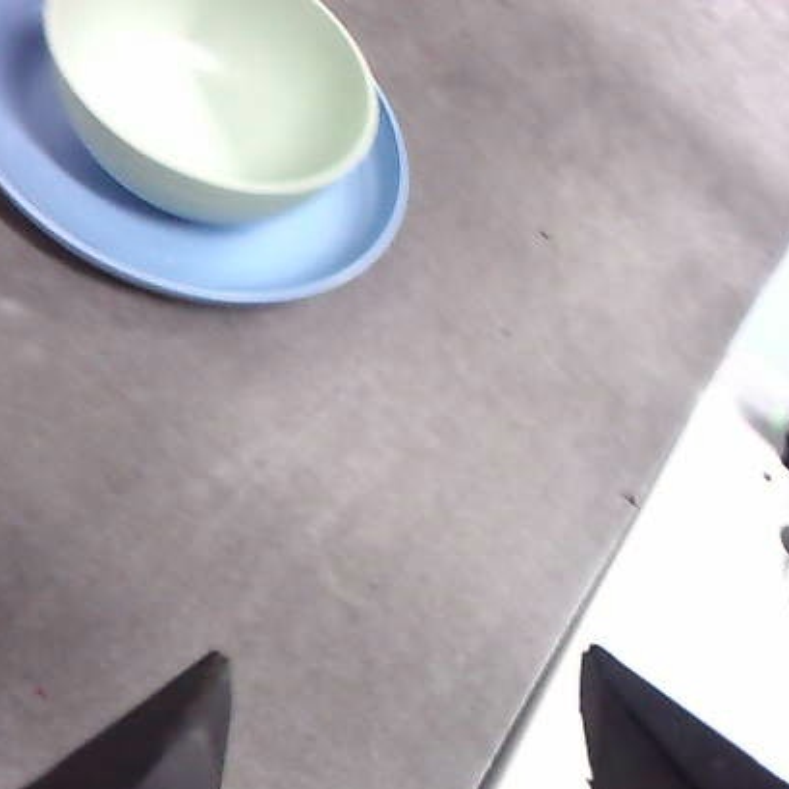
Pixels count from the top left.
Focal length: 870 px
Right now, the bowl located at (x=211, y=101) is 0.375 m from the gripper tips.
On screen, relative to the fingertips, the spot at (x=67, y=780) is lower.
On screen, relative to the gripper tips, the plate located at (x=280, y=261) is higher.
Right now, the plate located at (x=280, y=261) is 0.307 m from the gripper tips.
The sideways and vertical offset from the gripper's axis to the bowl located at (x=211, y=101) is 0.096 m to the left and 0.087 m up.
